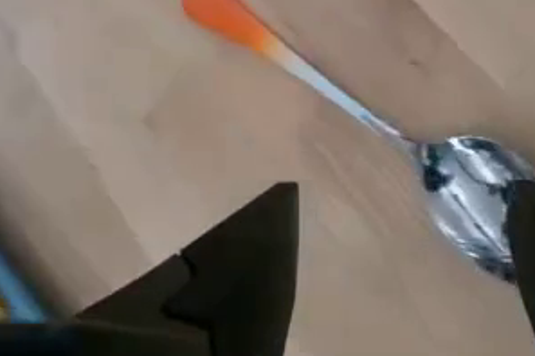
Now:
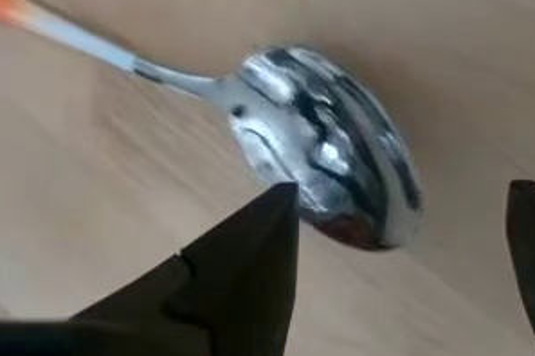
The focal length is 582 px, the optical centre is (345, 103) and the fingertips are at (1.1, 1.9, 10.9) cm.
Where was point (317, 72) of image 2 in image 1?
[513, 166]
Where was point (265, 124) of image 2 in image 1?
[465, 193]
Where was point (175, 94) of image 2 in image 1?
[382, 142]
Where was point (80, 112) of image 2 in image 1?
[290, 130]
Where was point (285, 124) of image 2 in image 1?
[482, 198]
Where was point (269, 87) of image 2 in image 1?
[473, 166]
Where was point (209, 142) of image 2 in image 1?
[394, 182]
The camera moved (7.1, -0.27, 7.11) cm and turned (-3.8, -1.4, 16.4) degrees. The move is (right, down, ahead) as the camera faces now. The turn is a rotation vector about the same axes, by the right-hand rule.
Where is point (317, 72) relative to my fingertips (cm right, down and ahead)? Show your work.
Match in image 1: (513, 166)
Lens distortion: small
Corrected for the turn = (513, 166) rotated by (3.8, 1.4, -16.4) degrees = (534, 76)
Parallax in x = 534 - 317 = 217 px
Pixels from centre = 534 - 345 = 189 px
Depth = (focal length * move right - pixels from centre * move ahead) / parallax = (582 * 7.1 - 189 * 7.11) / 217 = (4132.2 - 1343.79) / 217 = 2788.41 / 217 = 12.8 cm
Right of the camera = (x - centre x) * depth / focal length = (317 - 345) * 12.8 / 582 = -0.6 cm
Down from the camera = (y - centre y) * depth / focal length = (72 - 103) * 12.8 / 582 = -0.7 cm
From the fingertips = (right, down, depth) - fingertips = (-0.6, -0.7, 12.8) - (1.1, 1.9, 10.9) = (-1.7, -2.6, 1.9) cm
Would closing now pinch that exact spot? no
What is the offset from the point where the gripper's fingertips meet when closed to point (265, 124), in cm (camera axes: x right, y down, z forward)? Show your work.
Match in image 1: (465, 193)
Lens distortion: small
Corrected for the turn = (465, 193) rotated by (3.8, 1.4, -16.4) degrees = (494, 115)
Parallax in x = 494 - 265 = 229 px
Pixels from centre = 494 - 345 = 149 px
Depth = (focal length * move right - pixels from centre * move ahead) / parallax = (582 * 7.1 - 149 * 7.11) / 229 = (4132.2 - 1059.39) / 229 = 3072.81 / 229 = 13.4 cm
Right of the camera = (x - centre x) * depth / focal length = (265 - 345) * 13.4 / 582 = -1.8 cm
Down from the camera = (y - centre y) * depth / focal length = (124 - 103) * 13.4 / 582 = 0.5 cm
From the fingertips = (right, down, depth) - fingertips = (-1.8, 0.5, 13.4) - (1.1, 1.9, 10.9) = (-2.9, -1.4, 2.5) cm
Would closing now pinch that exact spot? no
